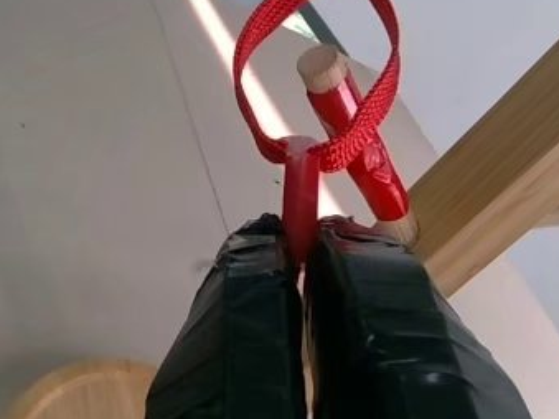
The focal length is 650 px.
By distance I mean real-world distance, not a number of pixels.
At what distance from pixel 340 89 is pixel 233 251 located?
0.101 feet

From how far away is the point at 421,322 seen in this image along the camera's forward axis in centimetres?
6.8

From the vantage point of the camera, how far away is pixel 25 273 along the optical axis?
0.880ft

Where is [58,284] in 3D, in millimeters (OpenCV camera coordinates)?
(-96, 32, 276)

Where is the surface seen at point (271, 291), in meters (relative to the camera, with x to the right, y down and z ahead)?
(-0.001, 0.009, 0.070)

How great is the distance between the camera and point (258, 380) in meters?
0.06

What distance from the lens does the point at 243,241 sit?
0.272 ft

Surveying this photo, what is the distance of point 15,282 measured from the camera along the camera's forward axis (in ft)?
0.86

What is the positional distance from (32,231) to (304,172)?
0.23 m

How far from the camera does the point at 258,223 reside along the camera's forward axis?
0.09 metres

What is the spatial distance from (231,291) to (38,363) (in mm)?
205

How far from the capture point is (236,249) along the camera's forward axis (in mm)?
80

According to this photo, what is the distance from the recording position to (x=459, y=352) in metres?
0.07

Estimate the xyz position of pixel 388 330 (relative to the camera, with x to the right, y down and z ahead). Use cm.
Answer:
(1.1, 1.2, 6.6)

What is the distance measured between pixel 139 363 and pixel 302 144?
20.0cm

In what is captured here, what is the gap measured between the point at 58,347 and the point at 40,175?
0.09 m

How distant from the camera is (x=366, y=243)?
3.20 inches
